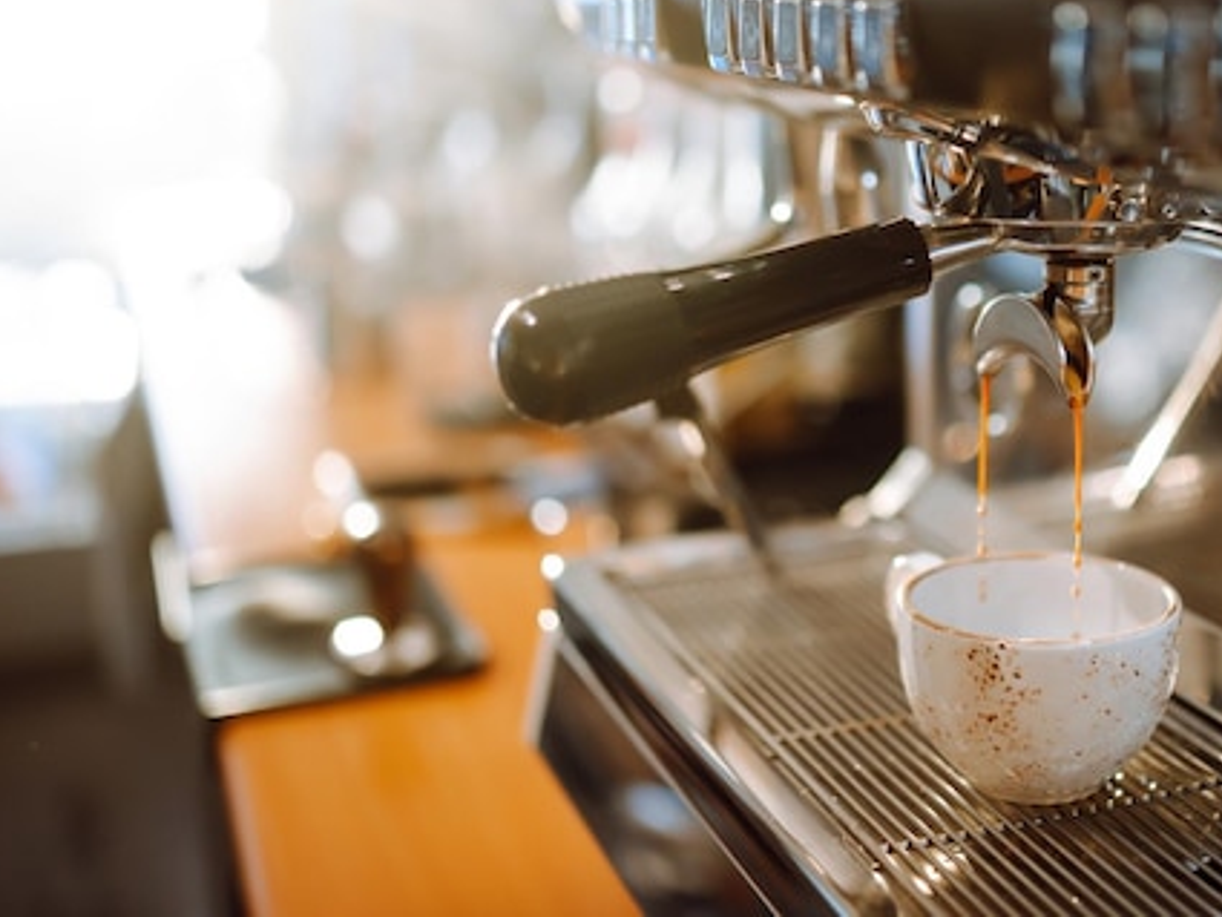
I need to know: is pixel (1206, 579) nearer the camera than the white ceramic cup at (1036, 665) is? Yes or no? Answer: no
Find the depth of the double spout. (in metres) Leave out the unit. Answer: 0.82
Less than 0.4 m from the camera: is that where pixel (1134, 599) is? Yes or no? Answer: no
How far away from the viewer does pixel (731, 725) sit? (in metres) Leave out the unit. Answer: 0.90
camera to pixel (1151, 369) distance pls
(in metres) Leave out the unit. Answer: 1.00
